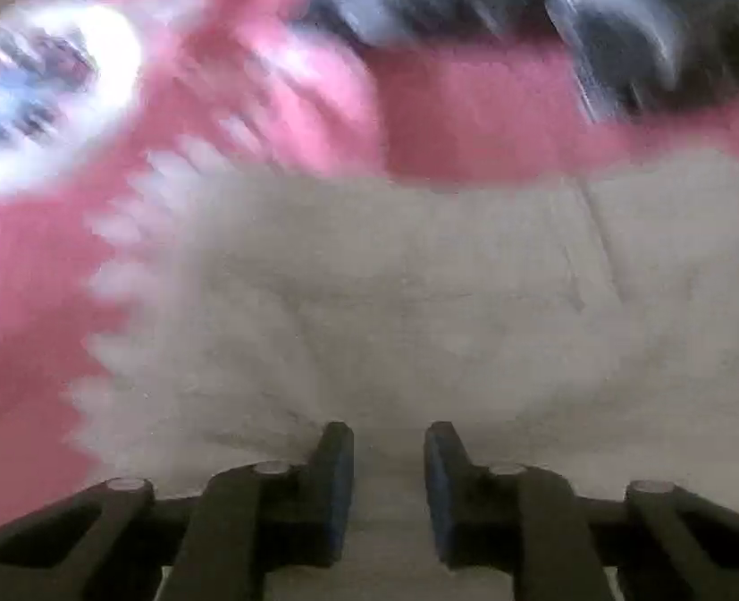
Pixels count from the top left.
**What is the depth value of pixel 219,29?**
0.312 metres.

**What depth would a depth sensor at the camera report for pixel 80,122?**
0.286 metres.

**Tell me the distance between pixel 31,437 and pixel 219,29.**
0.218 metres.

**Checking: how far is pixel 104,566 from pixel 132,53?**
0.301 metres.

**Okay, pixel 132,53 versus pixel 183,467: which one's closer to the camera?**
Pixel 183,467.

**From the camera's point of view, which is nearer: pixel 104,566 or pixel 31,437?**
Pixel 104,566.

